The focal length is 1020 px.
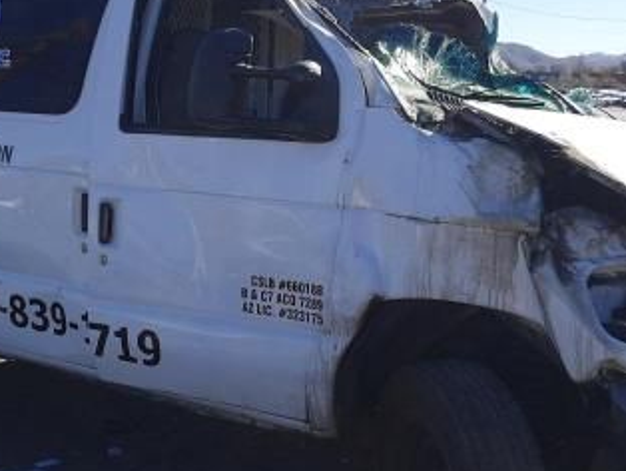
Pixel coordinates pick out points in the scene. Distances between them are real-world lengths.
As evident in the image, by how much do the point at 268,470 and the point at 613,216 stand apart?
2245 mm

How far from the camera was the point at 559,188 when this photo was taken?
3119mm

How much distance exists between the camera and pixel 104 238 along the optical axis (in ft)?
13.2

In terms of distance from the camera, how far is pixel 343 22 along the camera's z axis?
12.2ft

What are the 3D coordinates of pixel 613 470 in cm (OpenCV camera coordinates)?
(91, 71, 315)

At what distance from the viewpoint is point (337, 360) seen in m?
3.48

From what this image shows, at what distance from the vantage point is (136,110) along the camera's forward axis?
401 cm

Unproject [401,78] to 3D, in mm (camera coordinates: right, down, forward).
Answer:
(306, -543, 3561)

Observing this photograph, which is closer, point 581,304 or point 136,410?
point 581,304

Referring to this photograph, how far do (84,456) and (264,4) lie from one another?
227cm

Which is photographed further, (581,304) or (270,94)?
(270,94)

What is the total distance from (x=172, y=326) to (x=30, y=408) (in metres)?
1.97

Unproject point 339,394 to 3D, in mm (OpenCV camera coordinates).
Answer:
(92, 550, 3540)

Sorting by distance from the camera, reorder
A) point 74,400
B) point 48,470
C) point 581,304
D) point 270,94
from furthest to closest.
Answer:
point 74,400 → point 48,470 → point 270,94 → point 581,304

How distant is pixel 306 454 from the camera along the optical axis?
486cm

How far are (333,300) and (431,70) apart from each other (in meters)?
1.00

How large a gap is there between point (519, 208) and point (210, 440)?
2458mm

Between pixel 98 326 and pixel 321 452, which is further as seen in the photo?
pixel 321 452

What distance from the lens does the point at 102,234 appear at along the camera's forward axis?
4.03 m

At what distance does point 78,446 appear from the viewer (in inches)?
193

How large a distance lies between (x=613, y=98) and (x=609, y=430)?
238 feet

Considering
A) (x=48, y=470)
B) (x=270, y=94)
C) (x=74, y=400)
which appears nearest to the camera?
(x=270, y=94)

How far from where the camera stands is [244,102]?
12.2ft
